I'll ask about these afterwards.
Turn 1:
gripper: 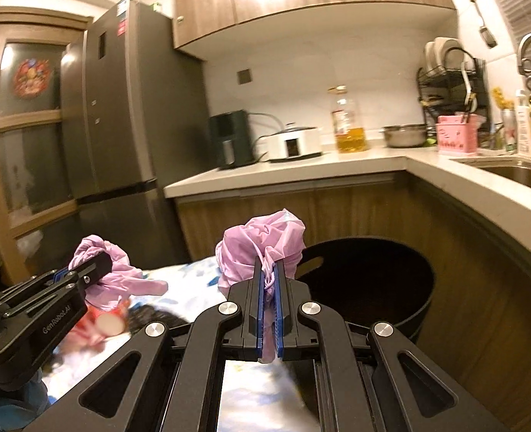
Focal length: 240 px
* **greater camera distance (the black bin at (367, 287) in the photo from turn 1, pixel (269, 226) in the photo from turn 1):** The black bin at (367, 287) in the photo from turn 1
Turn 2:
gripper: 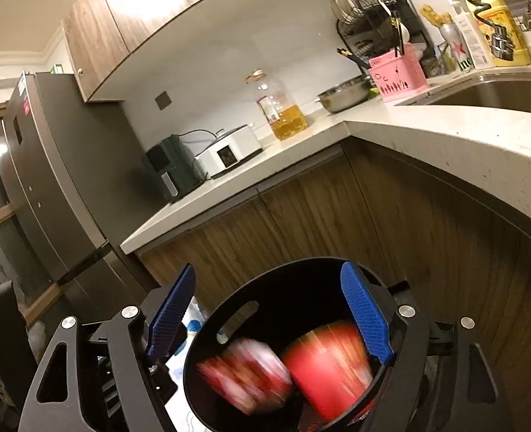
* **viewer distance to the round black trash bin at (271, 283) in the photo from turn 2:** 0.306 m
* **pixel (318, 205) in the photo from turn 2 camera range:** 0.727 m
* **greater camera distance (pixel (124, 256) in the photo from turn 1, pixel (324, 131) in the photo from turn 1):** Pixel (324, 131) in the photo from turn 1
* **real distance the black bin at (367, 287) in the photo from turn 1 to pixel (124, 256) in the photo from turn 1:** 0.383 m
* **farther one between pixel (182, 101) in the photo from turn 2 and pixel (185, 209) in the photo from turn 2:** Pixel (182, 101) in the photo from turn 2
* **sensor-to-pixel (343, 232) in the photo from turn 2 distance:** 0.760 m
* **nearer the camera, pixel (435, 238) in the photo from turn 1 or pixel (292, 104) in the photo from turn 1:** Pixel (435, 238) in the photo from turn 1
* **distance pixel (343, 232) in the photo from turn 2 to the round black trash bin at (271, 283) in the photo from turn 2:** 0.522 m
